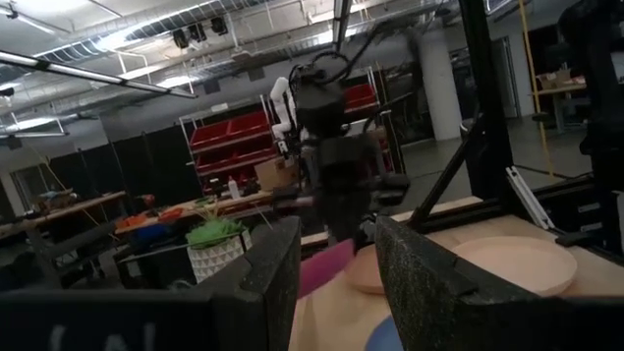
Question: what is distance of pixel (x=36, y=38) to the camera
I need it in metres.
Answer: That's 3.489 m.

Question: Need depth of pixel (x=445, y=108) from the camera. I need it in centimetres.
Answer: Somewhere near 481.7 cm.

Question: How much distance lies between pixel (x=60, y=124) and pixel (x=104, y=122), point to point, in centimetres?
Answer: Just about 55.4 cm.

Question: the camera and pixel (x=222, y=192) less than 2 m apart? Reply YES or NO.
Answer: NO

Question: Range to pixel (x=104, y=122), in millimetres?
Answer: About 4795 mm.

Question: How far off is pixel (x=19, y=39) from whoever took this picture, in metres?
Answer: Somewhere near 3.457 m.

